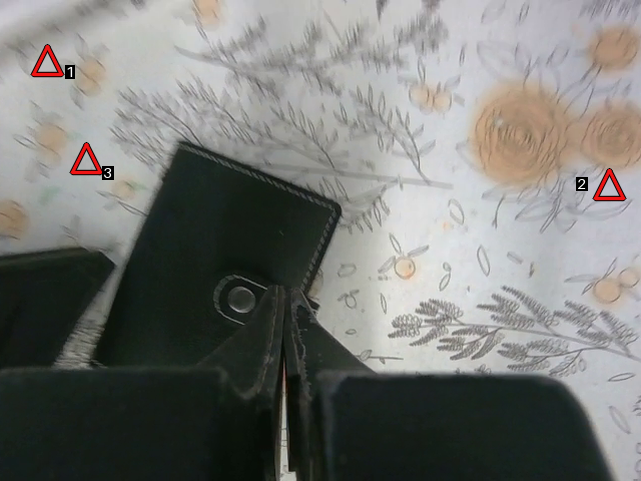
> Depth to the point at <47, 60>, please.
From the viewpoint of this photo, the point at <47, 60> is 0.190 metres away.
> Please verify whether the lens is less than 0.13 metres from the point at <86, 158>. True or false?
false
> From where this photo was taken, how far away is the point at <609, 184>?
The camera sees the point at <609, 184> at a depth of 0.198 metres.
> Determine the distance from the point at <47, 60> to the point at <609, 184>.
The actual distance between the point at <47, 60> and the point at <609, 184> is close to 0.259 metres.
